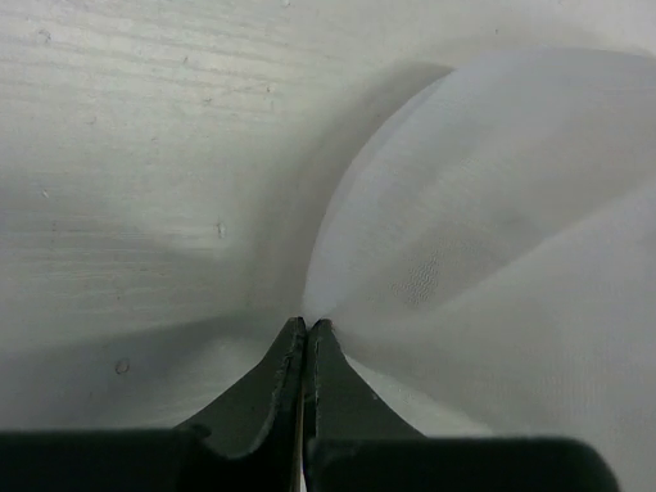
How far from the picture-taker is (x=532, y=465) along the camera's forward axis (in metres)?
0.03

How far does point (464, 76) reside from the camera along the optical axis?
0.584ft

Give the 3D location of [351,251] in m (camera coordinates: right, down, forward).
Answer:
(0.007, 0.002, 0.159)

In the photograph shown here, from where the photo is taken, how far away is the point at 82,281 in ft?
0.43

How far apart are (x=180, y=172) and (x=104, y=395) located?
0.06 m

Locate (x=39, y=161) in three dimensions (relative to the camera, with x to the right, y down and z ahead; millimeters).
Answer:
(-68, -20, 120)

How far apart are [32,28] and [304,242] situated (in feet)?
0.30

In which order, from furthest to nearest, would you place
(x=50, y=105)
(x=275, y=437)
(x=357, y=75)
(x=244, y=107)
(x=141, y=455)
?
(x=357, y=75) → (x=244, y=107) → (x=50, y=105) → (x=275, y=437) → (x=141, y=455)

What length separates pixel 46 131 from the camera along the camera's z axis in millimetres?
120

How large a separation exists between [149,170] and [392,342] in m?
0.09

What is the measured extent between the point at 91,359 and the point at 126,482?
11.6cm

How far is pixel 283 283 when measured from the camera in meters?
0.17

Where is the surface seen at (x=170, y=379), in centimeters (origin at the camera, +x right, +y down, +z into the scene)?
(-4.6, 3.9, 14.9)

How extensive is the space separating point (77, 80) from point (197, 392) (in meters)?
0.09

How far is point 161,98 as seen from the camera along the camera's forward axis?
13.3 centimetres

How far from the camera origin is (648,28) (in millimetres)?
274

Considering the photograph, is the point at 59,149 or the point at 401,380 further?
the point at 401,380

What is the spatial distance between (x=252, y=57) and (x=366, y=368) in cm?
10.2

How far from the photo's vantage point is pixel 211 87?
0.14 meters

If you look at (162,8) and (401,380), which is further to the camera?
(401,380)

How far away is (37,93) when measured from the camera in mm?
117

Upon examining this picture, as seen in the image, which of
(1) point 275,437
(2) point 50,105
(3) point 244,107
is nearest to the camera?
(1) point 275,437

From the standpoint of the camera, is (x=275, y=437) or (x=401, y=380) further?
(x=401, y=380)
